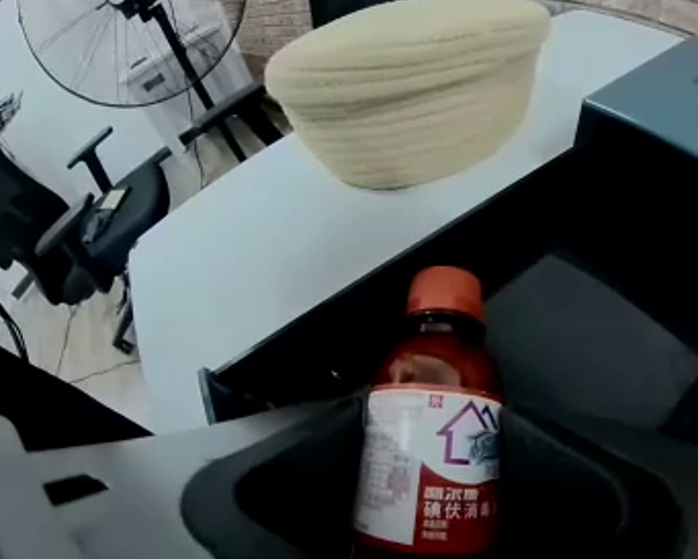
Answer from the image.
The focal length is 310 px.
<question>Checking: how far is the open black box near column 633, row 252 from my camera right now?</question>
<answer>about 12.6 cm</answer>
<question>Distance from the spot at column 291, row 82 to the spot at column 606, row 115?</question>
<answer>about 16.6 cm</answer>
